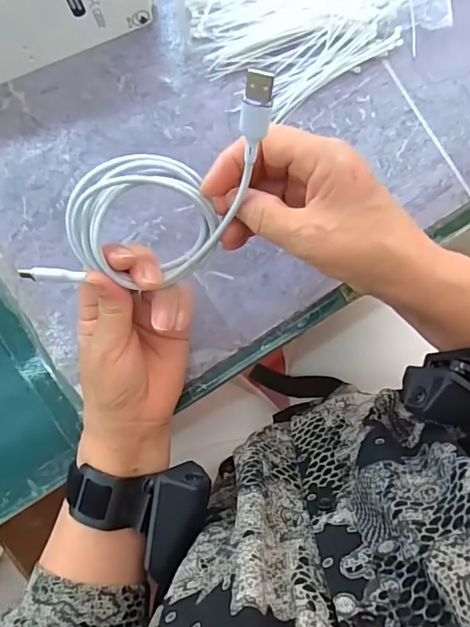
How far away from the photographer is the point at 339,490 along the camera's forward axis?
0.957ft

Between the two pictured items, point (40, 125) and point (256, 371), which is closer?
point (40, 125)

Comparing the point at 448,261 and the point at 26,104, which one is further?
the point at 26,104

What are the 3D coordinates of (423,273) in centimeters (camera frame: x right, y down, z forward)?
(9.7, -2.0, 25.0)

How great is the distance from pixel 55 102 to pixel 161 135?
0.085m

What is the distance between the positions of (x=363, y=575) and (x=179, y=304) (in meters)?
0.175

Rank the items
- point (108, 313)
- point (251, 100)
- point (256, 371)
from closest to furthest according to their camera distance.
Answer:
point (251, 100) < point (108, 313) < point (256, 371)

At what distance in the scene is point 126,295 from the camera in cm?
28.6

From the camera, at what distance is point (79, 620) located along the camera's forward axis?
302 millimetres

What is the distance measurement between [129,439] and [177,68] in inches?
10.87

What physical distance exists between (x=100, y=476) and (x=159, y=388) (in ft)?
0.219

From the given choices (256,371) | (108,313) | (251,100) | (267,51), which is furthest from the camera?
(256,371)

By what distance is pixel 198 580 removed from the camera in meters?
0.256

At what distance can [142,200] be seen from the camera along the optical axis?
37.2 centimetres

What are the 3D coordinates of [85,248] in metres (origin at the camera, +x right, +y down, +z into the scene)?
(-0.084, -0.036, 0.270)

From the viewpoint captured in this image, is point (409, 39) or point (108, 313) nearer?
point (108, 313)

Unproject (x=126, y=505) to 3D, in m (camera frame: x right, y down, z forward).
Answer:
(-0.070, 0.124, 0.311)

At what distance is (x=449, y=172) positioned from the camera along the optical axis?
37.2 centimetres

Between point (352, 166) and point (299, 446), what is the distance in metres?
0.192

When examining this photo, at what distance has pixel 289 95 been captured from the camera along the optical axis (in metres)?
0.368

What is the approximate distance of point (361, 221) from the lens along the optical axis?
0.243 meters

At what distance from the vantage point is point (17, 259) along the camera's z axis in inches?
14.46

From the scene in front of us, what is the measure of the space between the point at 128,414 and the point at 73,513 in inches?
2.93
